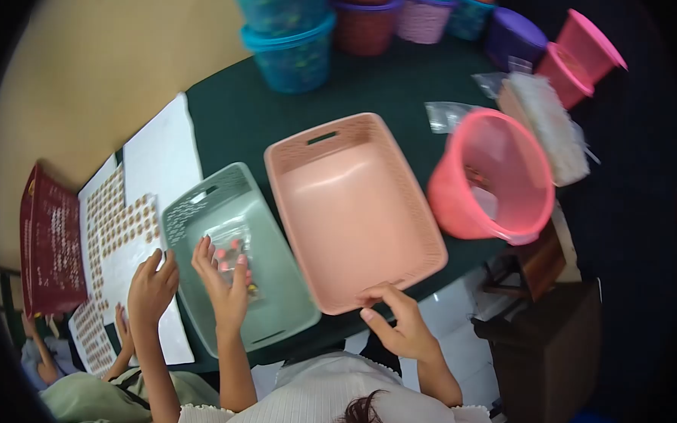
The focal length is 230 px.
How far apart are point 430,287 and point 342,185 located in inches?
10.49

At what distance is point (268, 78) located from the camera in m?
0.481

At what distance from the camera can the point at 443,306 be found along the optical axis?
1164 mm

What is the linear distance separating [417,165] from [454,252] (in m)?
0.311

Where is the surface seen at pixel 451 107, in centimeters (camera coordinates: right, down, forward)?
(28.8, -26.1, 49.7)

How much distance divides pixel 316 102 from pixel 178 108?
0.437 metres

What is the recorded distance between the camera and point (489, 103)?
54.8cm

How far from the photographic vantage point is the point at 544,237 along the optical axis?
2.270ft

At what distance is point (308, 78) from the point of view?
482mm

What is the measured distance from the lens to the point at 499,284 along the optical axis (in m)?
1.053

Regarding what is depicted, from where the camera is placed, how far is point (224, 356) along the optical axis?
248 mm

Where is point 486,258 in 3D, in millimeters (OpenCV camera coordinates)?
(812, 269, 1078)

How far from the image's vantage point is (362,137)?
46.5 cm

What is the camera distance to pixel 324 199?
0.458 meters

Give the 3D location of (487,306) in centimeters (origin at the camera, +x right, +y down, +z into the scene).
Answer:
(85.8, 55.8, 106.3)

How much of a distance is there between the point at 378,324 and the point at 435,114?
0.475 meters
